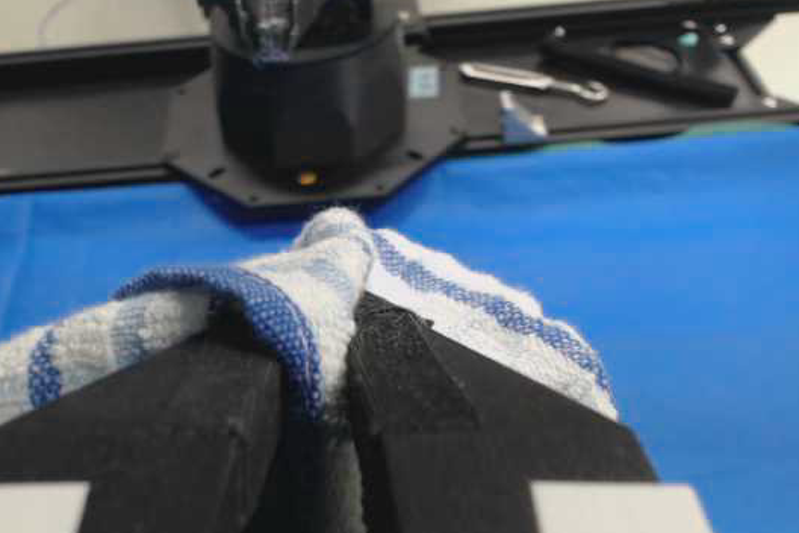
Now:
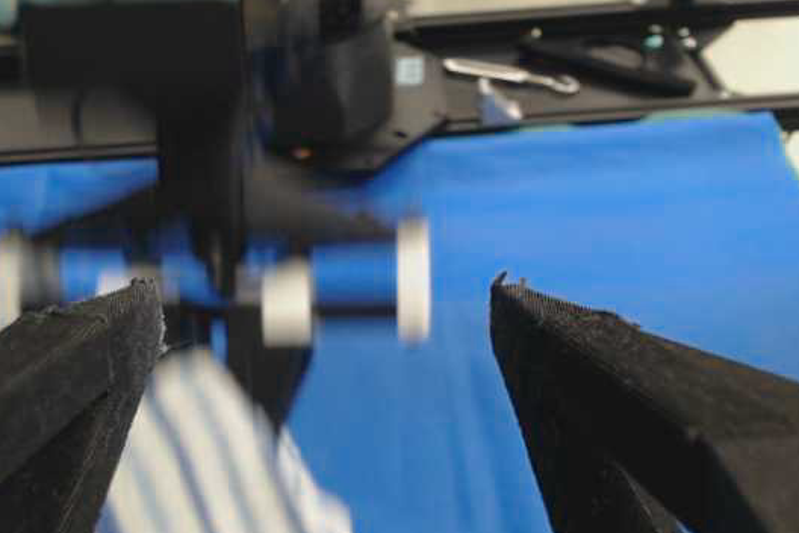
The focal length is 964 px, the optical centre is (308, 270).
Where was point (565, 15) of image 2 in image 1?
[590, 12]
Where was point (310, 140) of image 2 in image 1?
[316, 163]
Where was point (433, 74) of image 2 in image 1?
[449, 85]
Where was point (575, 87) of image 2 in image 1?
[604, 94]
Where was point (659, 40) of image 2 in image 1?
[693, 38]
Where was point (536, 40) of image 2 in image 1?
[560, 39]
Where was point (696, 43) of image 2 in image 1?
[734, 40]
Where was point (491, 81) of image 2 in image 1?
[512, 90]
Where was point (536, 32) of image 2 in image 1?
[560, 31]
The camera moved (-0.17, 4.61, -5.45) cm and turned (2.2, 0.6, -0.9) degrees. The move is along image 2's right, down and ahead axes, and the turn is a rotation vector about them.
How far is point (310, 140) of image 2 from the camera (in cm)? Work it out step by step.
Same point in image 1: (316, 163)
Lens distortion: small
Corrected for the turn = (316, 163) rotated by (-2.2, -0.6, 0.9) degrees = (307, 200)
Disparity in y = 200 - 140 = 60 px
Pixels from centre = 200 - 270 = -70 px
Depth = (focal length * move down - pixels from centre * move ahead) / disparity = (964 * 4.61 - (-70) * (-5.45)) / 60 = (4444.04 - 381.5) / 60 = 4062.54 / 60 = 67.7 cm
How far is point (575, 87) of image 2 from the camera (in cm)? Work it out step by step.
Same point in image 1: (604, 94)
Lens distortion: small
Corrected for the turn = (604, 94) rotated by (-2.2, -0.6, 0.9) degrees = (594, 137)
Disparity in y = 137 - 87 = 50 px
Pixels from centre = 137 - 270 = -133 px
Depth = (focal length * move down - pixels from centre * move ahead) / disparity = (964 * 4.61 - (-133) * (-5.45)) / 50 = (4444.04 - 724.85) / 50 = 3719.19 / 50 = 74.4 cm
